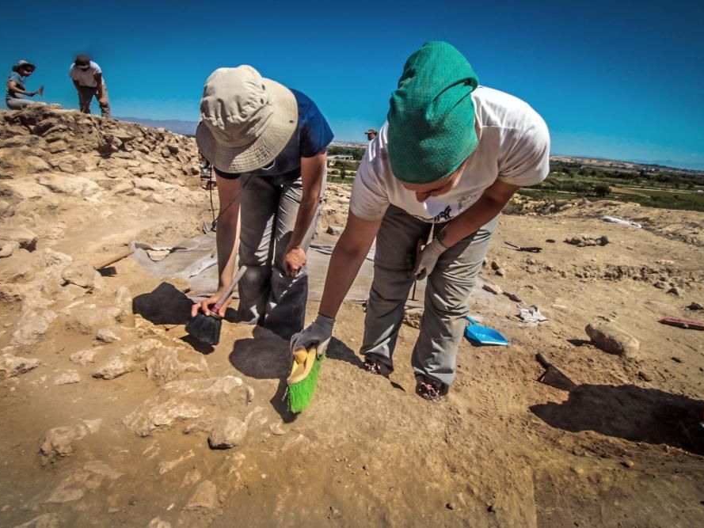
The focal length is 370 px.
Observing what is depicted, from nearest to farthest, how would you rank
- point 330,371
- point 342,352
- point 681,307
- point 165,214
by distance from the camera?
point 330,371
point 342,352
point 681,307
point 165,214

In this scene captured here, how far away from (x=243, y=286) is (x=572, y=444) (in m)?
2.00

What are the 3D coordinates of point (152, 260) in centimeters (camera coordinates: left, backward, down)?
(212, -401, -3)

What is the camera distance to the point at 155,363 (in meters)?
1.69

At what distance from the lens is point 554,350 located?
9.06 ft

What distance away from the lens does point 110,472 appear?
120 cm

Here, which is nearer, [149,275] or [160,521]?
[160,521]

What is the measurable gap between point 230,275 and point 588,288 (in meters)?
4.02

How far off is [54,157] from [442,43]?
6341 mm

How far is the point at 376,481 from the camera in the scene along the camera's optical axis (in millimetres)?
1316

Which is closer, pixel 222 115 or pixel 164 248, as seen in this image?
pixel 222 115

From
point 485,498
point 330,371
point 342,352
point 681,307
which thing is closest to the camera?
point 485,498

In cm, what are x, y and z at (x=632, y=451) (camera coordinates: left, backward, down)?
(-132, -173, 88)

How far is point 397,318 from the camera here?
2078 mm

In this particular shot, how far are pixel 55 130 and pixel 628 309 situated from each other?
790 centimetres

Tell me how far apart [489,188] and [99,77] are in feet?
26.4

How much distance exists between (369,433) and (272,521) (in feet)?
1.59

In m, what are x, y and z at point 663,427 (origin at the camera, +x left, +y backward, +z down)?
(-1.70, -2.00, 0.89)

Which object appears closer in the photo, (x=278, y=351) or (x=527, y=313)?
(x=278, y=351)

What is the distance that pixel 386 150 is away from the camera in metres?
1.36

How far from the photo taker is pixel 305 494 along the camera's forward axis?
4.09ft

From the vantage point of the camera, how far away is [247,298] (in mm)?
2455

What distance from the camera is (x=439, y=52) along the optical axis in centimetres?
110
